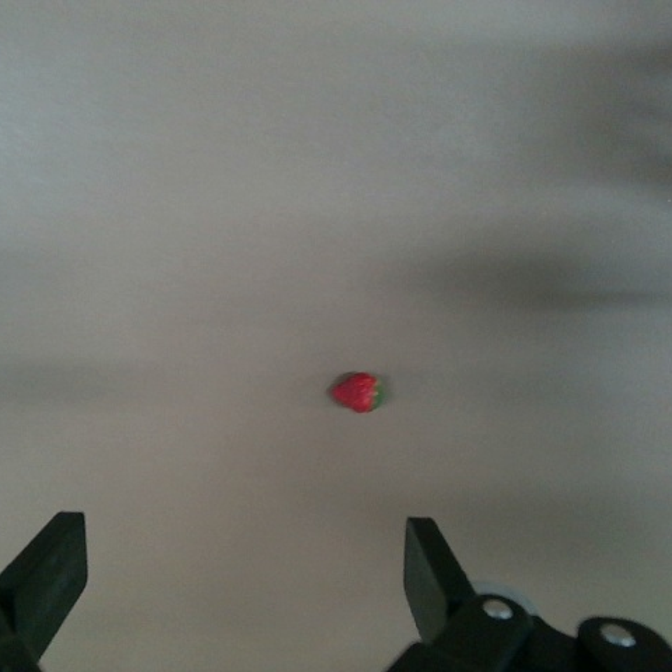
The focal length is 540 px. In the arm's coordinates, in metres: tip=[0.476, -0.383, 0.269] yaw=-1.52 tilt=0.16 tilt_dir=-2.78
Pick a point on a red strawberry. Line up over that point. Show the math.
Red strawberry: at (357, 391)
Spot straight below the gripper: (250, 339)
Error right in the picture ~ 0.083 m
Error up in the picture ~ -0.038 m
Picture right, in the arm's axes = (cos(yaw), sin(yaw)) = (cos(-1.52), sin(-1.52)) = (0.051, -0.999)
Picture up, in the arm's axes = (-sin(yaw), cos(yaw)) = (0.999, 0.051)
Move = error right * picture right + error up * picture up = 0.083 * (0.051, -0.999) + (-0.038) * (0.999, 0.051) = (-0.034, -0.085) m
Target = tip + move = (0.476, -0.383) + (-0.034, -0.085) = (0.442, -0.468) m
Distance to move = sqrt((-0.034)**2 + (-0.085)**2) = 0.092 m
Lined up before the move (within 0.02 m)? 0.092 >= 0.02, so no
